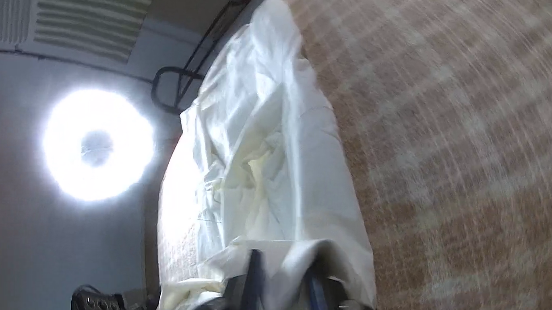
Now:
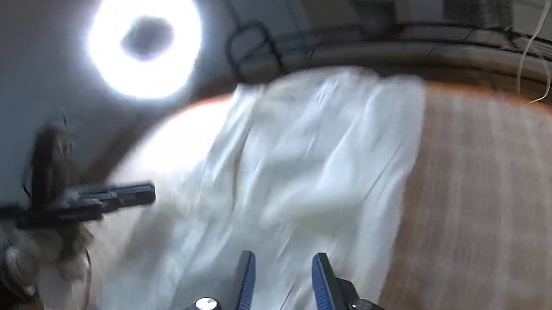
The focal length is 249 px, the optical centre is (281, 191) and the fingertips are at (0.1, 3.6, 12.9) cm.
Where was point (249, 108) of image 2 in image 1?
[197, 115]
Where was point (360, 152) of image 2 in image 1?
[266, 66]
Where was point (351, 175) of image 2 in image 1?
[273, 83]
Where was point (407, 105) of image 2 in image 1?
[272, 15]
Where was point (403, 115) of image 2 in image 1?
[273, 22]
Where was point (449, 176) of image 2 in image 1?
[331, 25]
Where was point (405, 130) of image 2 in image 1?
[281, 27]
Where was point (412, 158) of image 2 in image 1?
[297, 37]
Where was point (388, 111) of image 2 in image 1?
[264, 29]
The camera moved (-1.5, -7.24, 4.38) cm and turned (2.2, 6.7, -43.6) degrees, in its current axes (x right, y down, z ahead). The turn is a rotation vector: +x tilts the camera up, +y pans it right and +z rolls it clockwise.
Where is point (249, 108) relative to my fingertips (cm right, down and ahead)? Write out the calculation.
Same point in image 1: (197, 115)
Lens distortion: too large to triangulate
Depth ~ 32.4 cm
Right of the camera ~ -4.3 cm
Down from the camera ~ -11.3 cm
From the fingertips = (right, down, depth) - fingertips = (-4.3, -11.3, 32.4) - (0.1, 3.6, 12.9) = (-4.4, -14.9, 19.5) cm
Would the fingertips close on that exact spot? no
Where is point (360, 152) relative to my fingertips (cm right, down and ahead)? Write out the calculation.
Same point in image 1: (266, 66)
Lens distortion: too large to triangulate
Depth ~ 20.4 cm
Right of the camera ~ 6.7 cm
Down from the camera ~ -3.4 cm
From the fingertips = (right, down, depth) - fingertips = (6.7, -3.4, 20.4) - (0.1, 3.6, 12.9) = (6.6, -7.0, 7.5) cm
Would the fingertips close on that exact spot? no
